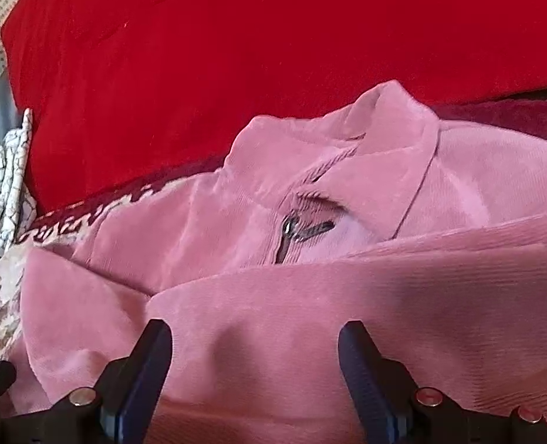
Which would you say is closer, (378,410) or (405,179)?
(378,410)

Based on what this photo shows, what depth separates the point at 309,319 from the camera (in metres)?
0.149

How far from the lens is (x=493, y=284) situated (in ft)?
0.361

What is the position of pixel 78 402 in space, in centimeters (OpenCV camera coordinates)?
(-4.5, 4.2, 6.6)

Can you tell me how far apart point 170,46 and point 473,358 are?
474 millimetres

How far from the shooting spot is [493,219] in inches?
6.11

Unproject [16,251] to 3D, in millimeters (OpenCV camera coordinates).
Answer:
(-477, 53, 541)

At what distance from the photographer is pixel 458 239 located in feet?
0.432

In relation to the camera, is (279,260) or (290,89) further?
(290,89)

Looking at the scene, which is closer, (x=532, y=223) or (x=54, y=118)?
(x=532, y=223)

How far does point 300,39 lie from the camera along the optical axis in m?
0.350

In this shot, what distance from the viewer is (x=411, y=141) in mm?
196

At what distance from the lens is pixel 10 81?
2.178 ft

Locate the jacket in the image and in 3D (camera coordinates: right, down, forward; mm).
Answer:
(304,287), at (14, 29, 159)

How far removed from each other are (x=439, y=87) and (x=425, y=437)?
31.3 cm

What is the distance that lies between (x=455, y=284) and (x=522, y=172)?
87 millimetres

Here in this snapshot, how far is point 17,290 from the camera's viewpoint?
424 mm

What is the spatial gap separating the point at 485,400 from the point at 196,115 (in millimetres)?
424
